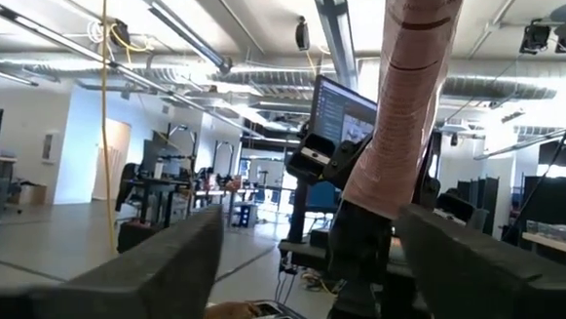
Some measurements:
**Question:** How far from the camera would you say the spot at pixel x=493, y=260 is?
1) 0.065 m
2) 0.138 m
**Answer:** 1)

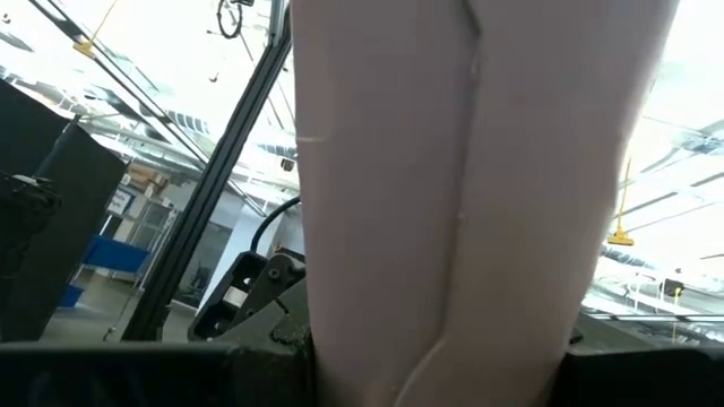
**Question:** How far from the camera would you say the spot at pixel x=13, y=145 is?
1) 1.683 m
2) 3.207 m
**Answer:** 1)

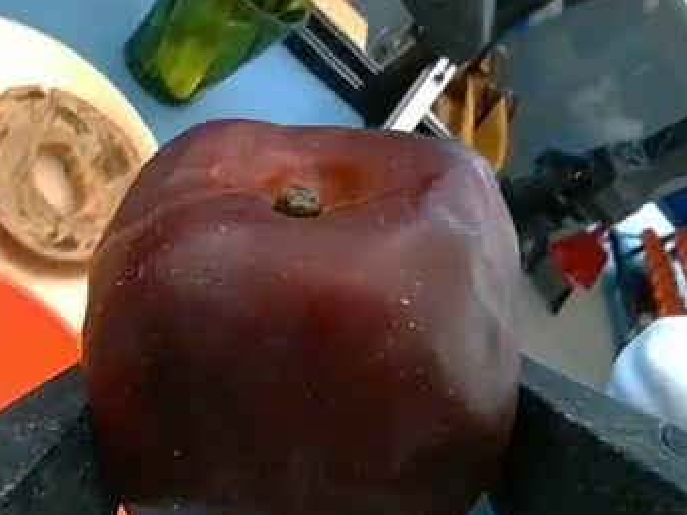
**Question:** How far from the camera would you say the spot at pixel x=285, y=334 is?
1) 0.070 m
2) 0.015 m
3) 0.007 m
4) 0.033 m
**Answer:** 1)

